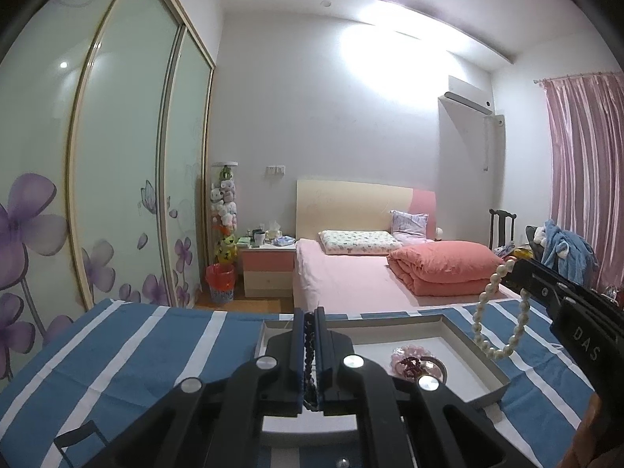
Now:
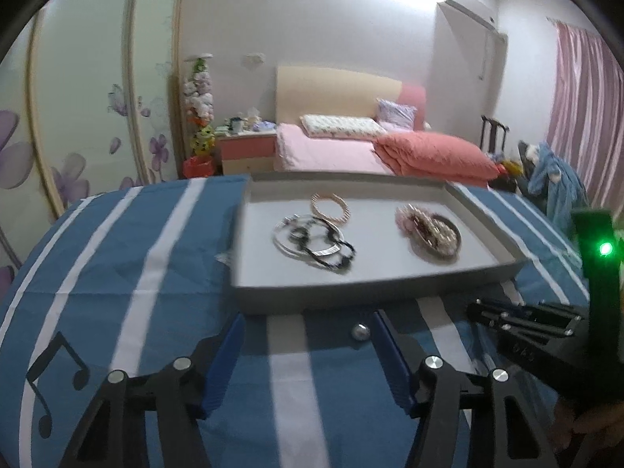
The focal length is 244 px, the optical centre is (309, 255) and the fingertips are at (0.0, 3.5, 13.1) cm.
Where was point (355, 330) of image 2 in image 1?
[338, 462]
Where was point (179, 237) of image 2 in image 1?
[203, 369]
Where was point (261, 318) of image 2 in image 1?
[266, 448]
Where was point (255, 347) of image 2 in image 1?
out of view
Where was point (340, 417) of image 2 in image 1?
out of view
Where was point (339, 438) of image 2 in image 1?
out of view
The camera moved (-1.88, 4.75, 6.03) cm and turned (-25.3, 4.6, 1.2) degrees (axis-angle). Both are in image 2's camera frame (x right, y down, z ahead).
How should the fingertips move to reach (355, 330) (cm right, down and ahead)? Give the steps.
In image 1: (338, 462)
Lens distortion: too large to triangulate
Estimated depth ≈ 16.8 cm
Right of the camera ≈ 3.3 cm
Down from the camera ≈ 5.4 cm
Offset = (right, down, depth) − fingertips = (3.3, 5.4, 16.8) − (0.0, 3.5, 13.1) = (3.3, 1.9, 3.7) cm
Would closing now pinch that exact spot? no
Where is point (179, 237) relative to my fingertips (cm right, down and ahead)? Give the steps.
In image 1: (203, 369)
Lens distortion: too large to triangulate
Estimated depth ≈ 24.8 cm
Right of the camera ≈ -14.6 cm
Down from the camera ≈ -2.0 cm
Offset = (right, down, depth) − fingertips = (-14.6, -2.0, 24.8) − (0.0, 3.5, 13.1) = (-14.6, -5.5, 11.7) cm
Would closing now pinch that exact spot? no
